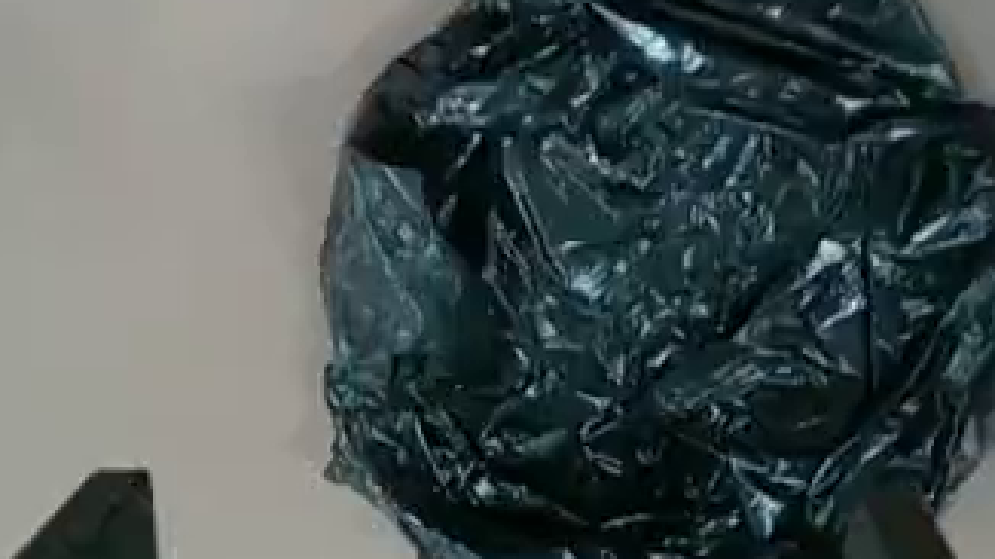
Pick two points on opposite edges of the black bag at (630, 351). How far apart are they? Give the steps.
True size ≈ 33.3 cm
Edge pixels: (422, 558), (941, 45)
Size in pixels = √((941 − 422)² + (558 − 45)²) = 730 px
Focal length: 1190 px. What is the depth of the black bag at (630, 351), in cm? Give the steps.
Distance from the camera = focal length × true size / size in pixels = 1190 × 33.3 / 730 = 54.3 cm
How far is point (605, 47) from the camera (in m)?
0.507
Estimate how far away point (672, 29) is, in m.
0.497
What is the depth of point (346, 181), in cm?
49.8
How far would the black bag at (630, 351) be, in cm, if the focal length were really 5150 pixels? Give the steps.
Distance from the camera = focal length × true size / size in pixels = 5150 × 33.3 / 730 = 234.9 cm
